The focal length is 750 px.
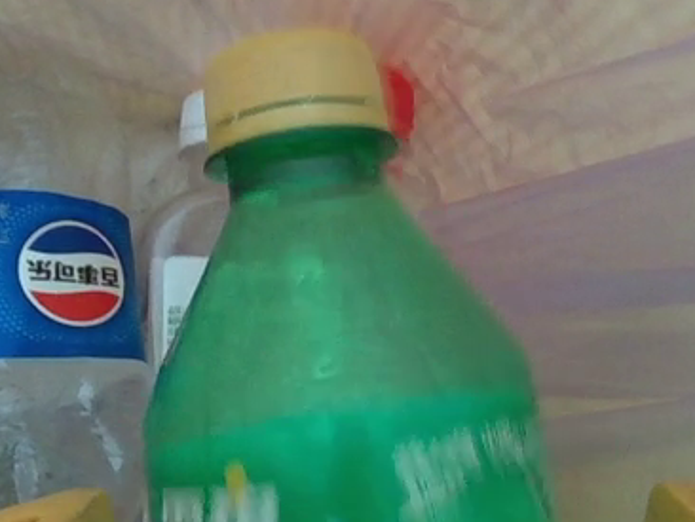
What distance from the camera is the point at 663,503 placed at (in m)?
0.09

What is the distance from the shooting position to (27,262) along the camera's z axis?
175 millimetres

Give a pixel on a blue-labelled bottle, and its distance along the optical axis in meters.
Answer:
(31, 321), 0.173 meters

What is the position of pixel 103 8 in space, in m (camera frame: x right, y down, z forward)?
(-0.057, -0.059, 0.174)

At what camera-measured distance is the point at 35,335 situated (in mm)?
173

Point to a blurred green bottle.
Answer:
[354,416]

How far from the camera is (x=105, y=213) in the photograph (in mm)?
194

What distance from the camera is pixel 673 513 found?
0.284 ft

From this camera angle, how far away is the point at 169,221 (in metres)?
0.21

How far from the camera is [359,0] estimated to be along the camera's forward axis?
0.17 metres

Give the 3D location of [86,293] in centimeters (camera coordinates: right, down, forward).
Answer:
(-6.3, 0.8, 18.2)

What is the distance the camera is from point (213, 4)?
17.5 centimetres
